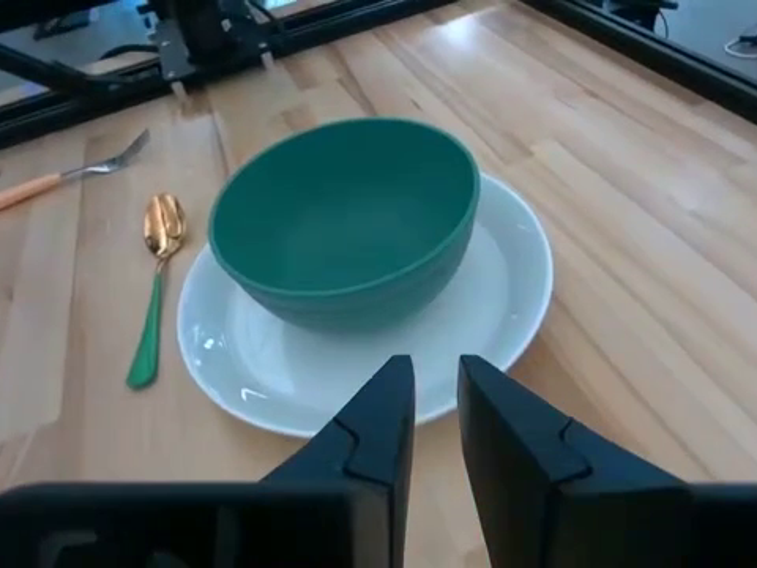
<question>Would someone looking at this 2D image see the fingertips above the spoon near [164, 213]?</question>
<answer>no</answer>
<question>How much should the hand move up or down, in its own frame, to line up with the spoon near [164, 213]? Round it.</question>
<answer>down: 3 cm</answer>
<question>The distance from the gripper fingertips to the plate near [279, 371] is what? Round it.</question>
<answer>20 cm</answer>
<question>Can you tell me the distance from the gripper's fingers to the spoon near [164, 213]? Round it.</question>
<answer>35 cm</answer>
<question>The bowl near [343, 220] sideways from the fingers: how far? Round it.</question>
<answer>left: 5 cm</answer>
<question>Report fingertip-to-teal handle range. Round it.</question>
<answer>27 cm</answer>
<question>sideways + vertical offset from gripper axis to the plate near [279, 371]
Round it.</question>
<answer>left: 8 cm, down: 9 cm</answer>
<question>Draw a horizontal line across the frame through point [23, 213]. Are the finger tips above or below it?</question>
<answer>below</answer>
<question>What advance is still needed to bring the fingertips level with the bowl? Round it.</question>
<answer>25 cm</answer>
